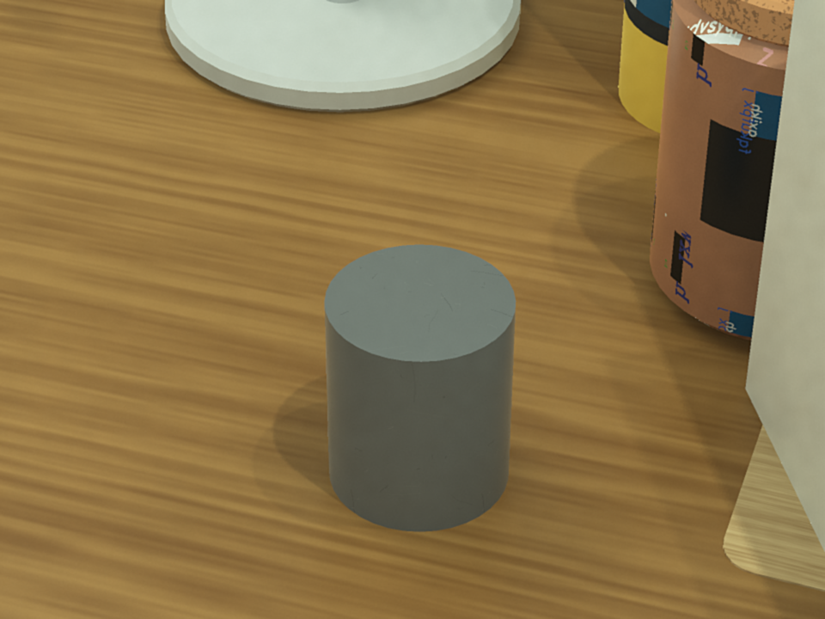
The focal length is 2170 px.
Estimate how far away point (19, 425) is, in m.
0.719
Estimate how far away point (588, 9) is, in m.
0.935
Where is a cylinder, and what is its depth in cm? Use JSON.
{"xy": [419, 386], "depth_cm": 64.3}
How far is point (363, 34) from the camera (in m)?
0.891
